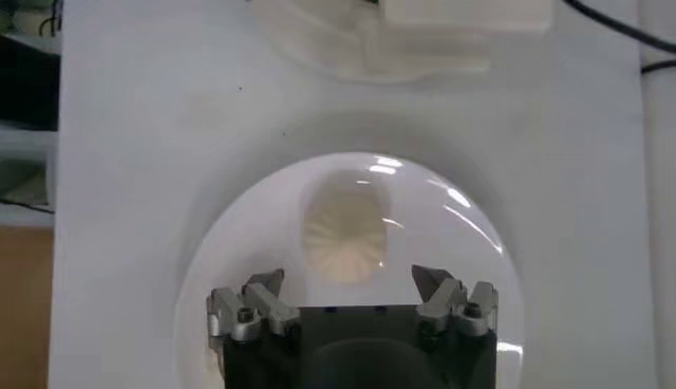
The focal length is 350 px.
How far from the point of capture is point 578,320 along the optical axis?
0.359 m

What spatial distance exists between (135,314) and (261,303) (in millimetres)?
212

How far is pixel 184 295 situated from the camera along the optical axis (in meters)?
0.296

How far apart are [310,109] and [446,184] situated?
15.0 cm

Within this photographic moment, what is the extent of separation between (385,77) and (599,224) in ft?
0.907

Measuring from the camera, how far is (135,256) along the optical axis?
315 mm

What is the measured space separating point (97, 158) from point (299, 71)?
0.204 metres

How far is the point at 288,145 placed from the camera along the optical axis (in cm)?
33.7

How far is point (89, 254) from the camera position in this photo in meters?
0.310

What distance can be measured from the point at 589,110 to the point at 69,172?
527 millimetres

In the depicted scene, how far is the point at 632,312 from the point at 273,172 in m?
0.403

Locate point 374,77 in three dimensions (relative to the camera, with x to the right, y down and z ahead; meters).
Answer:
(0.035, -0.124, 0.351)

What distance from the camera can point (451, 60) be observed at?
0.357 m

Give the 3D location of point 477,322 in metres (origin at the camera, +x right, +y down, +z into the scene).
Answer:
(0.060, 0.054, 0.152)

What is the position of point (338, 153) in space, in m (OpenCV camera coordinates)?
(-0.002, -0.042, 0.316)

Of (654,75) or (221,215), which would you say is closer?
(221,215)

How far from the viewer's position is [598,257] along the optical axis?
1.200 ft

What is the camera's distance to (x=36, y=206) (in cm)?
79.5

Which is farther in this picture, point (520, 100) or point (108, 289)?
point (520, 100)

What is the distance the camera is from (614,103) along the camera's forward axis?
37.9 centimetres
